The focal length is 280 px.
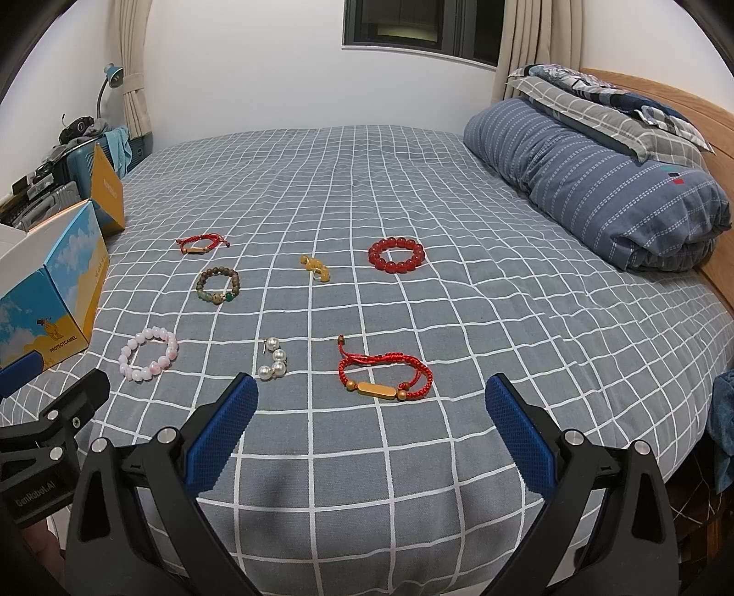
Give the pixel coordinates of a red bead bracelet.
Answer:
(396,255)

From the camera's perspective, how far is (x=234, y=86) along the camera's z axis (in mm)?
861

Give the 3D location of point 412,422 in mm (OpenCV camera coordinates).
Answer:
(27, 89, 189)

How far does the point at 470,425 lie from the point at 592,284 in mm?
322

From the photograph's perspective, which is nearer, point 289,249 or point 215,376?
point 215,376

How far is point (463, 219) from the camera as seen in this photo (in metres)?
0.487

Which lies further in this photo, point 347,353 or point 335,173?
point 335,173

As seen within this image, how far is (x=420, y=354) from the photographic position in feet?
0.793

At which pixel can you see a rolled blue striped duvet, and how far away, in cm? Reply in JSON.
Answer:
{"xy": [597, 184], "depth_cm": 37.9}

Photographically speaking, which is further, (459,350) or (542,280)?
(542,280)

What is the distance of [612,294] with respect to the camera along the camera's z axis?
12.58 inches

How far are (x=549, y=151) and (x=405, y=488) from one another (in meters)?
0.720

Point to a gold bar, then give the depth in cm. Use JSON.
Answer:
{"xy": [377, 390], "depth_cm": 20.4}

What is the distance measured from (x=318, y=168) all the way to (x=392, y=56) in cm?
69.7

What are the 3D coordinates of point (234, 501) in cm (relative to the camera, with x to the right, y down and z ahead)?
(-8.9, 12.9, 12.9)

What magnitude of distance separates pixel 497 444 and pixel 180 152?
135.5 centimetres

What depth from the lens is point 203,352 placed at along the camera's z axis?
22.4 centimetres

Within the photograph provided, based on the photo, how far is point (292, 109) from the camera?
979 mm

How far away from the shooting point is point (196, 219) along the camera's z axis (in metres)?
0.447

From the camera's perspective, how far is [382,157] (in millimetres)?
846
